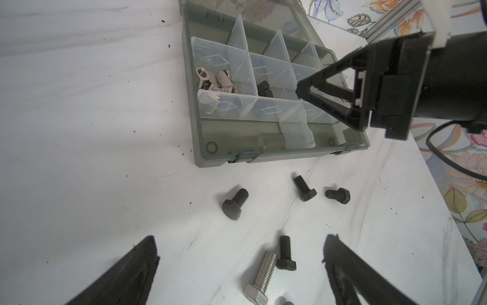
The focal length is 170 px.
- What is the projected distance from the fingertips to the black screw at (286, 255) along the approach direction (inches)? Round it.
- 3 inches
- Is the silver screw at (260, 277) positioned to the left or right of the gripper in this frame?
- right
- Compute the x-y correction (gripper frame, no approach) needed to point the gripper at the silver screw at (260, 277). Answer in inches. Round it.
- 1 inch right; 4 inches down
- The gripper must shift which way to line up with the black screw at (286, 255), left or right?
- right
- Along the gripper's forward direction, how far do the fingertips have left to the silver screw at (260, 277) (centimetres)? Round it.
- 4 centimetres
